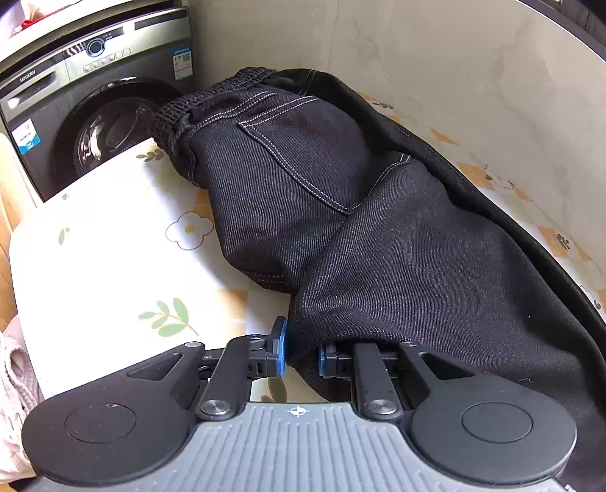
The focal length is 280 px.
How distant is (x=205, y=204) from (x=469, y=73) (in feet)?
1.44

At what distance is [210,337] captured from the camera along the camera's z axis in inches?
7.42

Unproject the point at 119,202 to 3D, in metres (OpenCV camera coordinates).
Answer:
(-0.205, -0.059, 0.260)

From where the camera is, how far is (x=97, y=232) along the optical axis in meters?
0.23

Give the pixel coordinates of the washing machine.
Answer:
(87, 114)

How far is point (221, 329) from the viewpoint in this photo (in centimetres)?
19.4

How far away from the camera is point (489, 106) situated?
0.34m

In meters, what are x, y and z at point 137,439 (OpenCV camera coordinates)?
(-0.035, 0.038, 0.042)

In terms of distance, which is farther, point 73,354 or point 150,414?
point 73,354

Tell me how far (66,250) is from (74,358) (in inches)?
4.79

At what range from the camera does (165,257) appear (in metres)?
0.23

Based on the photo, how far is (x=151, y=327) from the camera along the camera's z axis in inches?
7.41

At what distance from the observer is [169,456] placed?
40 millimetres

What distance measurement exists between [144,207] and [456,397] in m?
0.30

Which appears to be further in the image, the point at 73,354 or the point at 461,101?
the point at 461,101

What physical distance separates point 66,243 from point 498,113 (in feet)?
2.04

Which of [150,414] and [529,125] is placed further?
[529,125]

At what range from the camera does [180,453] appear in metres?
0.04
